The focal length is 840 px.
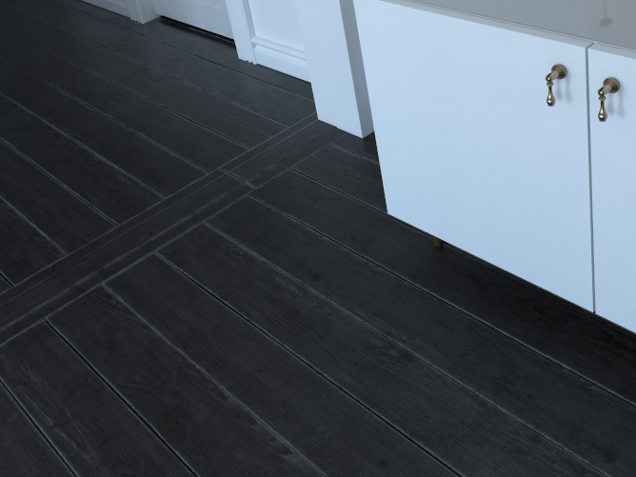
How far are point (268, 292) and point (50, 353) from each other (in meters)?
0.56

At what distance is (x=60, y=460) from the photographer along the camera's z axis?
6.23 feet

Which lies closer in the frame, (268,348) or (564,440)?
(564,440)

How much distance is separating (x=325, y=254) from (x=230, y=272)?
258 mm

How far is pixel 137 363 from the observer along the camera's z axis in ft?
6.87

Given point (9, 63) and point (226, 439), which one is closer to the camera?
point (226, 439)

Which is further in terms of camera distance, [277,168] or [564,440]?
[277,168]

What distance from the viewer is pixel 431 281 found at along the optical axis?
2.14m

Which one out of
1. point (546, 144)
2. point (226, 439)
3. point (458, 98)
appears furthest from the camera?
point (226, 439)

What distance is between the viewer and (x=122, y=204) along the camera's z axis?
268cm

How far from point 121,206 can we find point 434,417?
1305mm

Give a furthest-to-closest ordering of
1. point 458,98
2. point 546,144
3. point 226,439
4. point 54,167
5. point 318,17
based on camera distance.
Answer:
point 54,167 → point 318,17 → point 226,439 → point 458,98 → point 546,144

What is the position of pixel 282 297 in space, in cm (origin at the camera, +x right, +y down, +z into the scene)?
(-9, 15, 219)

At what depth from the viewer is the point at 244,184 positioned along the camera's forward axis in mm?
2648

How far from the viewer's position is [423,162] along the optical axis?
1959 millimetres

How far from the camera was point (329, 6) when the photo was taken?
8.22ft

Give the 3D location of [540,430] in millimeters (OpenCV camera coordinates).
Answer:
(438, 372, 1740)

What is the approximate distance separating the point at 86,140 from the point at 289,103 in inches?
30.0

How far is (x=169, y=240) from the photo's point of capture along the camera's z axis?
247 centimetres

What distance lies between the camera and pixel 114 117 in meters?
3.19

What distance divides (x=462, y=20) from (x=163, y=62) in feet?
7.15

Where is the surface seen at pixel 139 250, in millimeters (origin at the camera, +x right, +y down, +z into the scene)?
(-514, 33, 2459)

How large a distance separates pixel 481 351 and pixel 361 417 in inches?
12.1
